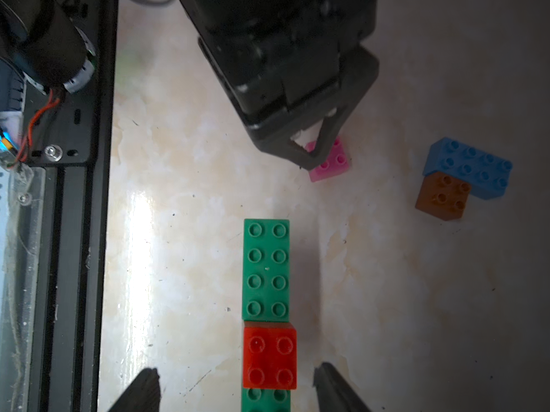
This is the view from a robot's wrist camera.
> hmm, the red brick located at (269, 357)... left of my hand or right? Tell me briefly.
Right for the red brick located at (269, 357).
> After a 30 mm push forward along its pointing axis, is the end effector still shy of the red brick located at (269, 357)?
yes
